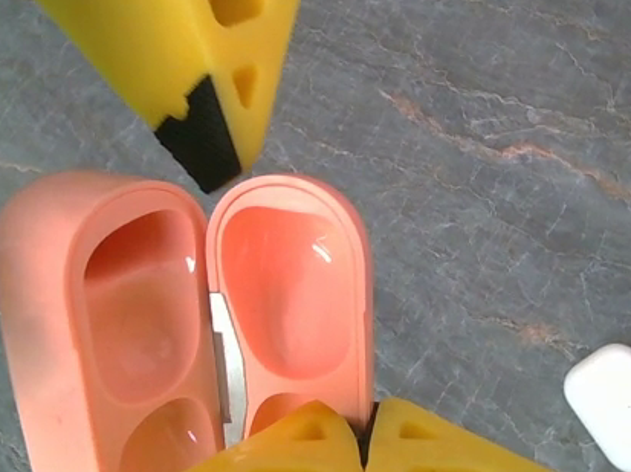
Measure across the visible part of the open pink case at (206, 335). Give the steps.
Physical size ≈ 5.1 cm
Edge pixels: (12, 375), (370, 303)
Apparent size = √((370 - 12)² + (375 - 303)²) = 365 px
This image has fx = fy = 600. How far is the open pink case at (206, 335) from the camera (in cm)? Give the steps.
Depth = focal length · physical size / apparent size = 600 · 5.1 / 365 = 8.4 cm
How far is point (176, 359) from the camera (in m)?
0.083
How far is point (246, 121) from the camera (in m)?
0.092
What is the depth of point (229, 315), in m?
0.083
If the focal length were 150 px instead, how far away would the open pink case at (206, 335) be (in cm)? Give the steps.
Depth = focal length · physical size / apparent size = 150 · 5.1 / 365 = 2.1 cm
